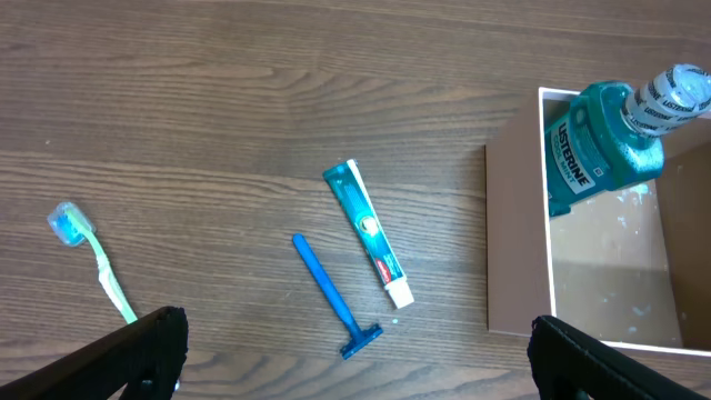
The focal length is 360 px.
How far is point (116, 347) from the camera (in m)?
0.069
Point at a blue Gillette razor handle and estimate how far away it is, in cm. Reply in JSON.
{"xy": [361, 337], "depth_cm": 29.9}
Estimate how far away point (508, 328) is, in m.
0.281
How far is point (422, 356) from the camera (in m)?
0.309
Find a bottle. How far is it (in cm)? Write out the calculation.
Location: (603, 142)
Opposite edges: (605, 82), (644, 181)
Apparent span = √((644 − 605)² + (181 − 82)²) = 106 px
True span ≈ 7.0 cm
Distance = focal length × true span ÷ apparent span = 360 × 7.0 ÷ 106 = 23.8 cm
